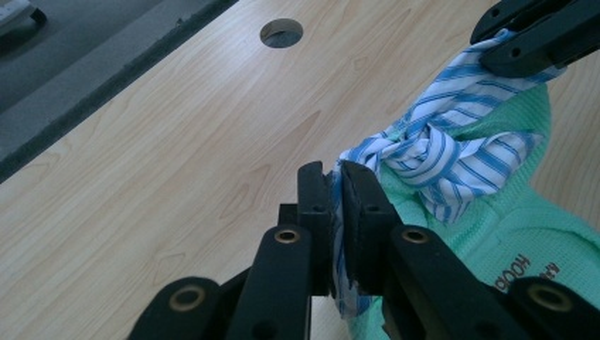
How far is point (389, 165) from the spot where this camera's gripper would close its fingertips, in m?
0.024

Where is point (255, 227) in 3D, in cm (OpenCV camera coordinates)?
(-3.4, 4.6, 24.3)

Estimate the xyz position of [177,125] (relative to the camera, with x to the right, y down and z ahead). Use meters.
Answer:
(-0.117, -0.042, 0.295)

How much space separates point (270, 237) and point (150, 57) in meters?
1.247

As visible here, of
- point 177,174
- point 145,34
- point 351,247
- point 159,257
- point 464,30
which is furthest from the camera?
point 145,34

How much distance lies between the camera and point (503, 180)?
0.342ft

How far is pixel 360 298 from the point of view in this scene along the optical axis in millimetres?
85

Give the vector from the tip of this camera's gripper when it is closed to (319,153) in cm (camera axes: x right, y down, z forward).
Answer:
(0.7, -2.0, 15.6)

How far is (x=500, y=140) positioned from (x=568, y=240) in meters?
0.160

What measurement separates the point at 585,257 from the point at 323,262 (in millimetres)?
221

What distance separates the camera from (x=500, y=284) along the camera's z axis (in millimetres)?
199

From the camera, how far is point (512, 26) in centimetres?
11.6

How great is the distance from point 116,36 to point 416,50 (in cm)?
125.4

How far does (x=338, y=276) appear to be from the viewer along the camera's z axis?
8.7 cm

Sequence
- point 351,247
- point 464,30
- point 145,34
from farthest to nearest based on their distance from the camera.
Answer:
point 145,34 > point 464,30 > point 351,247

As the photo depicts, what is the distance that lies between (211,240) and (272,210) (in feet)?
0.174

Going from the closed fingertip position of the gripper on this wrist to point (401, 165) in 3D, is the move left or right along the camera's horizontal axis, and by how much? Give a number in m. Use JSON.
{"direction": "right", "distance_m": 0.023}

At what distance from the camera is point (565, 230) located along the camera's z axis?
0.203 m

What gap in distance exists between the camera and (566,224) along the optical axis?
20.4cm

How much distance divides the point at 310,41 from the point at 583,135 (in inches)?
10.33

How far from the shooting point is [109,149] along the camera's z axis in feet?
0.947

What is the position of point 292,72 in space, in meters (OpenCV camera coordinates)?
(-0.007, -0.098, 0.313)

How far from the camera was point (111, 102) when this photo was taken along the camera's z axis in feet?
1.034

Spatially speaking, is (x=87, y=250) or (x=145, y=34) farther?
(x=145, y=34)

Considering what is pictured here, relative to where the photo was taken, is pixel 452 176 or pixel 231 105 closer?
pixel 452 176

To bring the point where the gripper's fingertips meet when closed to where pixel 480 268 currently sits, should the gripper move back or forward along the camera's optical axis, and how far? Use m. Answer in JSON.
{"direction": "forward", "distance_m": 0.092}

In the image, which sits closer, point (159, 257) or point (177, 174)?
point (159, 257)
